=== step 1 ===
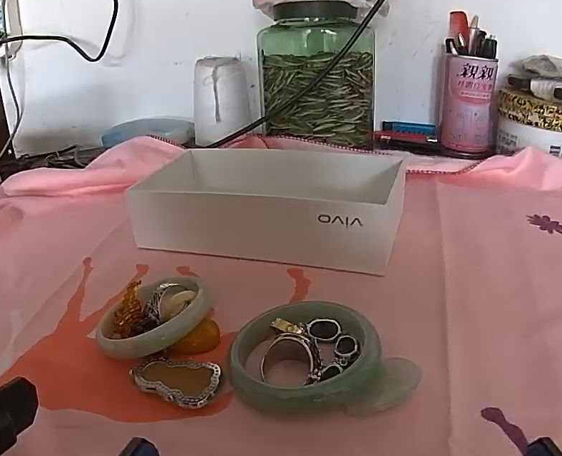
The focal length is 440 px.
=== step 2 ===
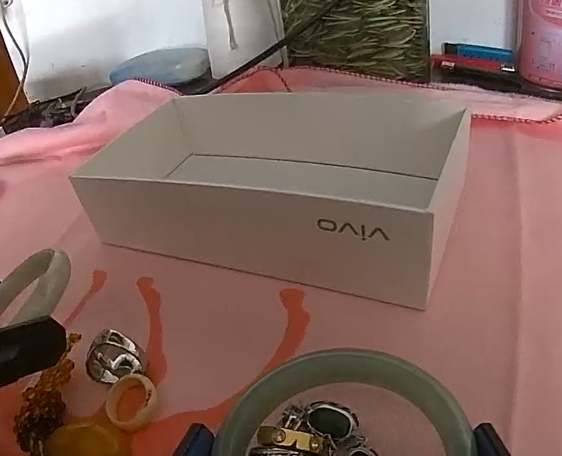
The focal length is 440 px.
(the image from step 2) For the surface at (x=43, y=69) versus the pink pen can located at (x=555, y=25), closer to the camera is the pink pen can located at (x=555, y=25).
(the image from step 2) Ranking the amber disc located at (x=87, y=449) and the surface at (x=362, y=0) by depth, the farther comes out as the surface at (x=362, y=0).
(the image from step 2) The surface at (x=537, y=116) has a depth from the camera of 10 inches.
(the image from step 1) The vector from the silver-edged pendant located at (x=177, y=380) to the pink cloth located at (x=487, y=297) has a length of 7 inches.
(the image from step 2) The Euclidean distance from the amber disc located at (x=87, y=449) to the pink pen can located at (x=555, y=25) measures 16 inches.
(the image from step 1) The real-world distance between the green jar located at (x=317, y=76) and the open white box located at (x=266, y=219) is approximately 8 inches.
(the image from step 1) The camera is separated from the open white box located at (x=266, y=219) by 11 inches.
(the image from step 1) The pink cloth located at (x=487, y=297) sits 9 inches from the camera.
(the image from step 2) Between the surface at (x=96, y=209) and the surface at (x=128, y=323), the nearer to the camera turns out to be the surface at (x=128, y=323).
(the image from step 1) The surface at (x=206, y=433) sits 7 inches from the camera.
